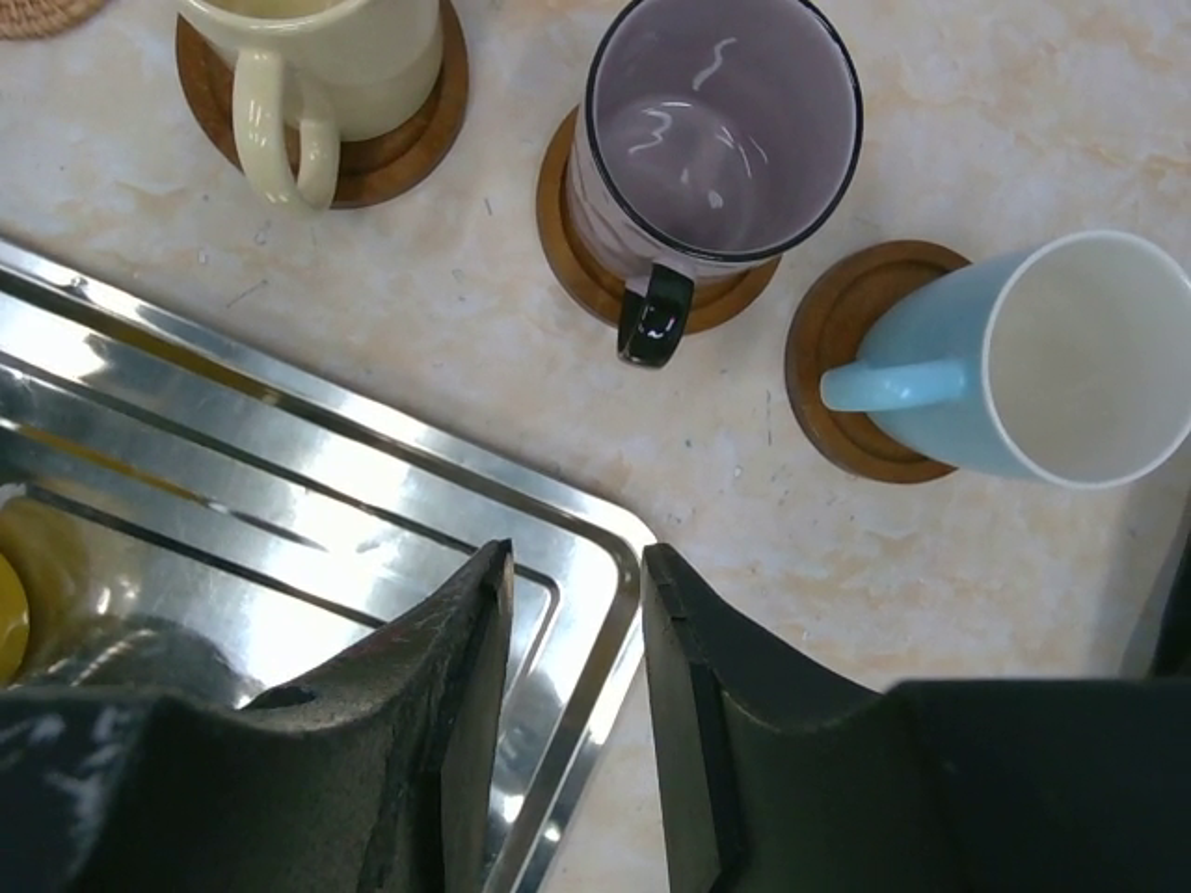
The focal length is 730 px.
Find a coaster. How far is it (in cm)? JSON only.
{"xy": [812, 350], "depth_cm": 31.8}
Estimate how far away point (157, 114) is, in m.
0.282
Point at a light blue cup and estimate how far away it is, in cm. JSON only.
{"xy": [1061, 356], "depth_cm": 28.1}
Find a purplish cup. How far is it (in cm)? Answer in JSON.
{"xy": [717, 131], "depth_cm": 29.8}
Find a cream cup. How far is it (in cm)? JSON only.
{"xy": [319, 56], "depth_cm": 21.0}
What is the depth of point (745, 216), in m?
0.302
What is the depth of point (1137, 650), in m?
0.367
